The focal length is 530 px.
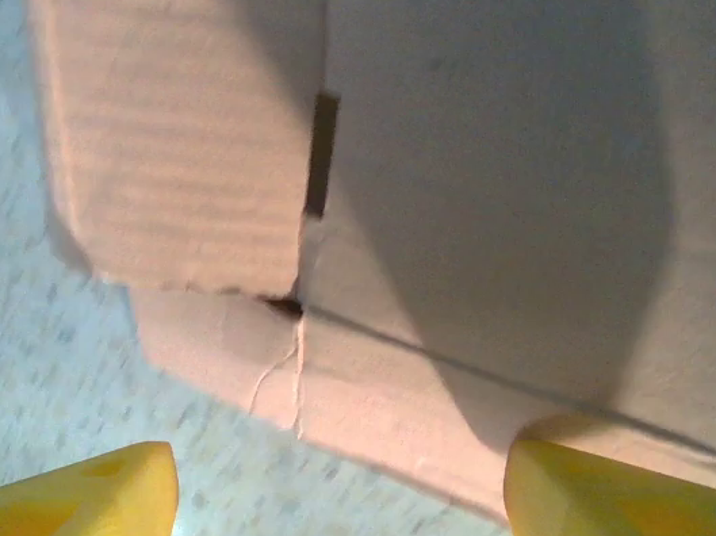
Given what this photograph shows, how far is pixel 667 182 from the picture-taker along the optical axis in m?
0.078

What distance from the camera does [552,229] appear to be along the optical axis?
0.085m

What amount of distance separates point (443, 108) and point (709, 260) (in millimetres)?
45

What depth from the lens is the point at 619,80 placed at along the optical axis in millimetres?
76

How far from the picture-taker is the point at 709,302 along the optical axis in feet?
0.267

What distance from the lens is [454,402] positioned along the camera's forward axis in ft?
0.331

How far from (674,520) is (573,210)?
0.044 metres

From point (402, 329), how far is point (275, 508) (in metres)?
0.066

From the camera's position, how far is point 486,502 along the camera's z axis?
0.354ft

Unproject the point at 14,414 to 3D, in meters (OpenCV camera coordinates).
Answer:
(-0.110, 0.047, 0.162)

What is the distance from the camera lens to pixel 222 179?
0.099 m

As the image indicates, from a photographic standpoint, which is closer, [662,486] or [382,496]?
[662,486]

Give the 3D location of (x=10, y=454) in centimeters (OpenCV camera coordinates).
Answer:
(-11.8, 6.3, 17.2)

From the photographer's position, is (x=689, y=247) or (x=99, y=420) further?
(x=99, y=420)

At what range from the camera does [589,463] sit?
0.080 metres

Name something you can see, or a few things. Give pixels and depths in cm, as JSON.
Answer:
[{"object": "cardboard", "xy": [479, 145], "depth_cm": 8.4}]

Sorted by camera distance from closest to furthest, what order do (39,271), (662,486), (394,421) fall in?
(662,486) → (394,421) → (39,271)

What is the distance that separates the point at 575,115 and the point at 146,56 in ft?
0.244
